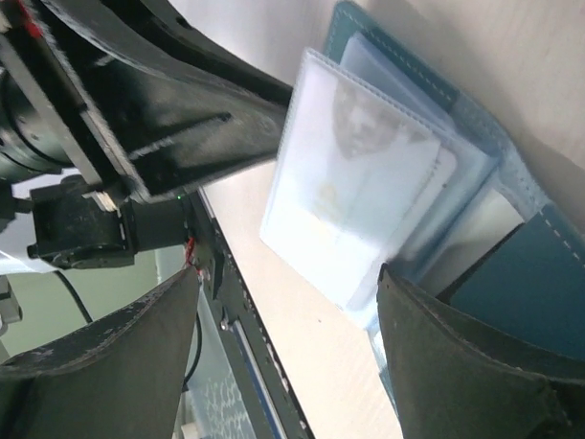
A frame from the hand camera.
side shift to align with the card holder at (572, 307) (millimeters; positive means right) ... +65
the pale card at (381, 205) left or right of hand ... right
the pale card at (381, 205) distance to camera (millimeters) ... 132
